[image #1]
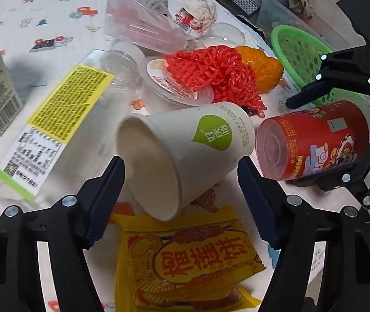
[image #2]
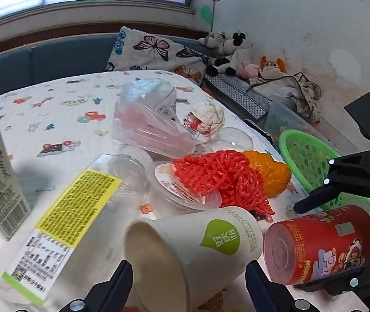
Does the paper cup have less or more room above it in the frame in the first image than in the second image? less
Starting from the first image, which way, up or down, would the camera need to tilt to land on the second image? up
